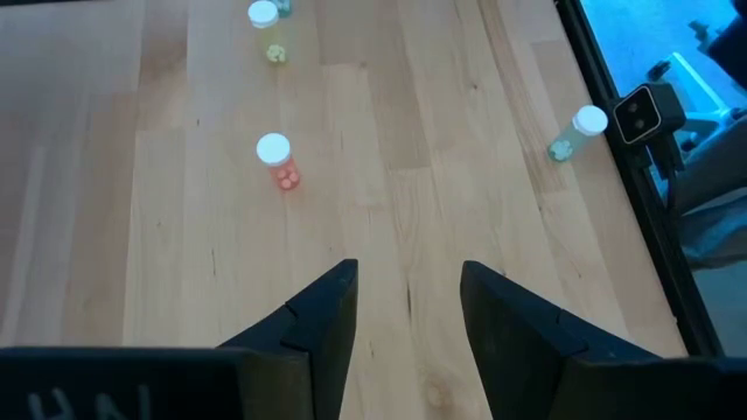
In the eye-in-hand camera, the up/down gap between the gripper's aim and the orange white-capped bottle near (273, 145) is 0.4 centimetres up.
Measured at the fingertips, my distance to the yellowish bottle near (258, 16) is 33.1 centimetres.
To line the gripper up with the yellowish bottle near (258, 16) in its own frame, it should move 12.0 centimetres left and 10.8 centimetres up.
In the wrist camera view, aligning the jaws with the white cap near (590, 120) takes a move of 17.4 centimetres right and 2.0 centimetres up.
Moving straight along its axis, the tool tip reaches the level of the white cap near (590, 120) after 23.8 centimetres.
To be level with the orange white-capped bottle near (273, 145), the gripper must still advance 20.7 centimetres.
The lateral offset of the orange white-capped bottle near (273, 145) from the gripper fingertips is 9.4 centimetres left.
